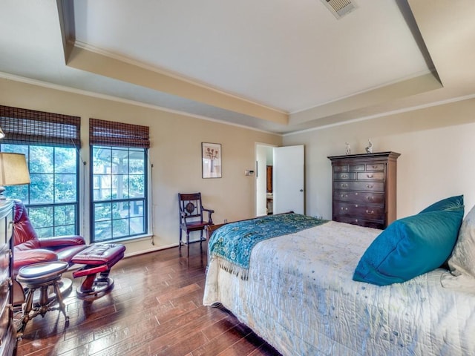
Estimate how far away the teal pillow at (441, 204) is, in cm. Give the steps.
Edge pixels: (418, 213), (464, 205)
Real size ≈ 34.0 cm
Size in the image = √((464 − 418)² + (213 − 205)²) = 47 px
Focal length ≈ 210 px
Distance from the camera = focal length × real size / size in the image = 210 × 34.0 / 47 = 151.9 cm
